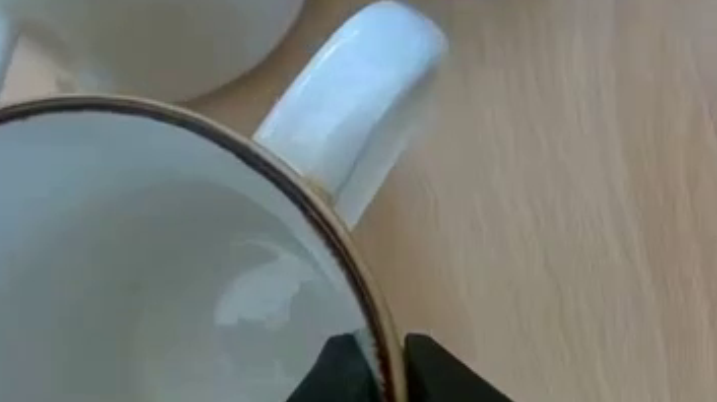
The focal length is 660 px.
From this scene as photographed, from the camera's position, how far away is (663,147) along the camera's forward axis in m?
0.213

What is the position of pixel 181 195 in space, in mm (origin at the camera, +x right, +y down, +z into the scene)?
(-34, -1, 125)

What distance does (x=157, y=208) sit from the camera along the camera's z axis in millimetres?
127

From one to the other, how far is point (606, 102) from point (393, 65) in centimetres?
12.2

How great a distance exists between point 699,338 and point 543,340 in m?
0.047

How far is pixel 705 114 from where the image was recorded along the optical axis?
213mm

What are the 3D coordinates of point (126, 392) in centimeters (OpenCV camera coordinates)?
(-5.2, 4.3, 14.0)

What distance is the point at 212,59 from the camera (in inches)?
7.35

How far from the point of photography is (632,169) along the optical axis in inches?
8.36

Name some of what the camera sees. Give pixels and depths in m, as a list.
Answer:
- handle (352,78): 0.115 m

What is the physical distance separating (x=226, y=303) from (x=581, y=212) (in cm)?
12.2

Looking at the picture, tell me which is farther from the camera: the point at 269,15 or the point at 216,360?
the point at 269,15

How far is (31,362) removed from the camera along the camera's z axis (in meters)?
0.127

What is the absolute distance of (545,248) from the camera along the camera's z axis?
0.693 ft

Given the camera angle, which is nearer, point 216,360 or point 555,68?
point 216,360

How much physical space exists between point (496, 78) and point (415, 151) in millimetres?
35

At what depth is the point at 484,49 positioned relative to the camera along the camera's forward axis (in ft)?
0.710

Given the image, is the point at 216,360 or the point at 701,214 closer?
the point at 216,360
